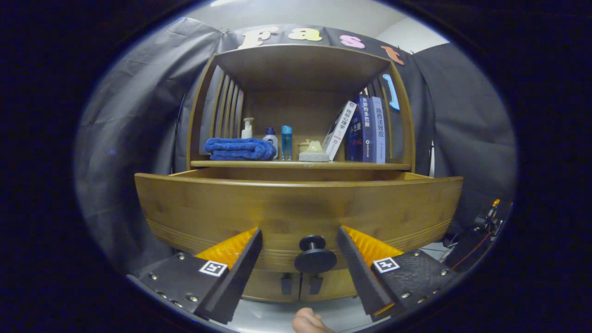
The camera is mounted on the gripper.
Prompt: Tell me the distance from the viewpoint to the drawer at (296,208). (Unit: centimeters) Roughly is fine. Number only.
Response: 14

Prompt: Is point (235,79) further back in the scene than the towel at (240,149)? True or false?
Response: true

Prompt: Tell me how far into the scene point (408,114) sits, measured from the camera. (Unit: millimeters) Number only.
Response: 286

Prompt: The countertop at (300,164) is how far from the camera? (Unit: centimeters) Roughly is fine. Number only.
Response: 30

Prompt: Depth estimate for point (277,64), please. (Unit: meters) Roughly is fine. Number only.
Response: 0.38

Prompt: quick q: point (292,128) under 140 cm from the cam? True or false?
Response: true

